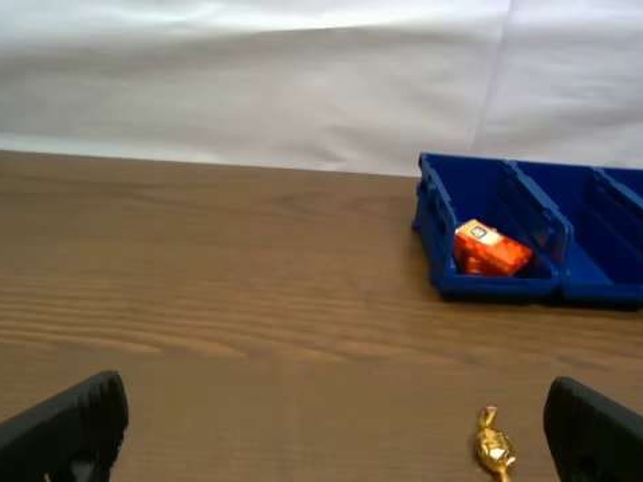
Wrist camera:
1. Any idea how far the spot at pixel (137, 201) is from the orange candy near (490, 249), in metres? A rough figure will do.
Straight line: 0.38 meters.
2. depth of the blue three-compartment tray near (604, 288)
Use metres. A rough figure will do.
0.37 meters or so.
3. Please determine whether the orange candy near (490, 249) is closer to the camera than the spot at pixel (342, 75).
Yes
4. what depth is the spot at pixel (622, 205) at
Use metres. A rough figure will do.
I'd say 0.41 meters.
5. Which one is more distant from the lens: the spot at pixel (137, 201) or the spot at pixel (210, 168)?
I think the spot at pixel (210, 168).
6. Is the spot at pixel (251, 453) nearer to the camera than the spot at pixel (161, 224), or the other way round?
The spot at pixel (251, 453), it seems.
